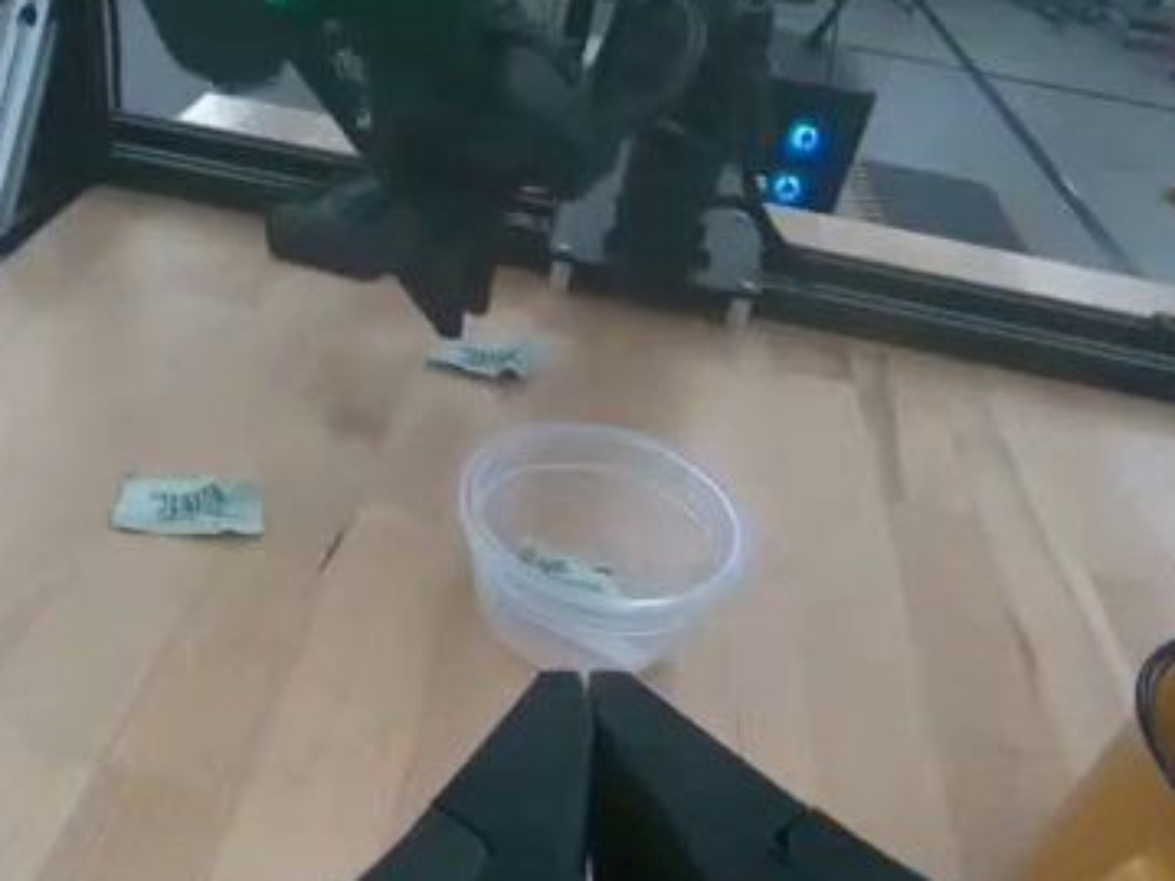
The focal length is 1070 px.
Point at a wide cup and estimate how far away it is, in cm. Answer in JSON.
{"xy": [603, 545], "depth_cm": 43.6}
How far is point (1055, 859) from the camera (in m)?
0.32
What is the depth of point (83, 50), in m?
0.62
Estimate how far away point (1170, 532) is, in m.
0.53
